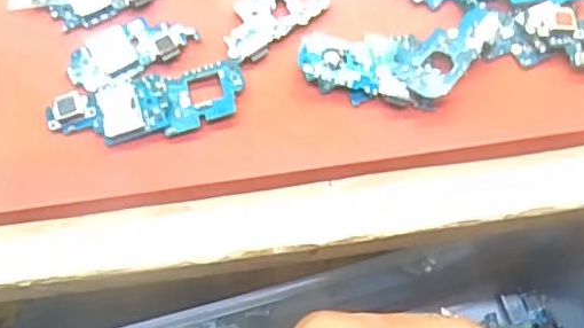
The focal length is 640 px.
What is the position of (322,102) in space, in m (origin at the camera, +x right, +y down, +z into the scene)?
(0.010, -0.020, 0.209)

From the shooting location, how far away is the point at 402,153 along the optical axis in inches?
8.01

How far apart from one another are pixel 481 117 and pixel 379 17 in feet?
0.161

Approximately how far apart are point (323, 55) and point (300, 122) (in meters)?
0.023

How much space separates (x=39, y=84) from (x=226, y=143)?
0.067m

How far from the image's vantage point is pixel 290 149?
205mm

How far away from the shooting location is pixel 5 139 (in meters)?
0.209

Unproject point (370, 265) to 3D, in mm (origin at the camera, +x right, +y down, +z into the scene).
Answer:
(30, 39, 242)

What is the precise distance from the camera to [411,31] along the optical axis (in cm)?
21.7

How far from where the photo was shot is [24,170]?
207mm

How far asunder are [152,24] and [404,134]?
94mm

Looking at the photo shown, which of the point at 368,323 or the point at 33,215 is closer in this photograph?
the point at 368,323

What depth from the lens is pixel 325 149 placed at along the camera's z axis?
20.4 cm

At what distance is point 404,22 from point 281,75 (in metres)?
0.047

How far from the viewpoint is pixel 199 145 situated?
0.675 feet

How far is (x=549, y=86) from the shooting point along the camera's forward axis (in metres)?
0.208

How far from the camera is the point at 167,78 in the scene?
20.9 cm

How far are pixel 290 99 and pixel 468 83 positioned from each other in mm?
59

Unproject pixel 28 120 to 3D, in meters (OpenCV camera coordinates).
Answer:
(-0.087, -0.014, 0.211)

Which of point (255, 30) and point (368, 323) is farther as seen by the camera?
point (255, 30)
